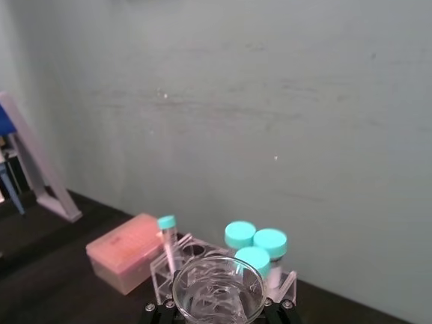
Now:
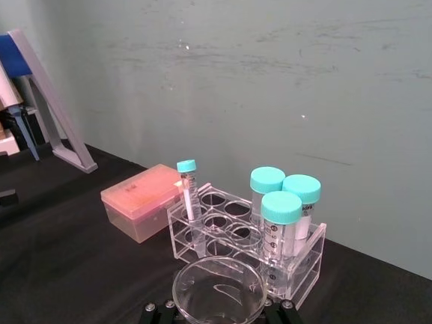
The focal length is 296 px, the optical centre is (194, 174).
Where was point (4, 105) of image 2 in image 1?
out of view
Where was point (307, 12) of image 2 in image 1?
[271, 67]
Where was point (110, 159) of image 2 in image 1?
[94, 206]
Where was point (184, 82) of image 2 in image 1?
[164, 127]
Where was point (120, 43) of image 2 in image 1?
[102, 90]
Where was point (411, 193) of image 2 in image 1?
[379, 226]
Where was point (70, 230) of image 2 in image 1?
[56, 285]
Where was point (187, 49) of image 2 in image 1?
[165, 97]
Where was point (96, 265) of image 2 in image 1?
[83, 321]
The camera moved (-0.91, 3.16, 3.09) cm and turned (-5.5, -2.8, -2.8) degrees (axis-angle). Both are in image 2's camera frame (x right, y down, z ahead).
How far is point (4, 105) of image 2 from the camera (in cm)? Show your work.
Match in image 1: out of view, so can't triangulate
Depth ≈ 49.3 cm
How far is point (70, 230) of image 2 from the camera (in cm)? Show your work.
Match in image 1: (56, 285)
Lens distortion: small
Corrected for the turn = (56, 285) rotated by (5.5, 2.8, 2.8) degrees = (73, 246)
Disparity in y = 246 - 230 = 16 px
Pixels from centre = 246 - 174 = 72 px
Depth = (focal length × move down - pixels from centre × move ahead) / disparity = (296 × 3.16 - 72 × 3.09) / 16 = (935.36 - 222.48) / 16 = 712.88 / 16 = 44.6 cm
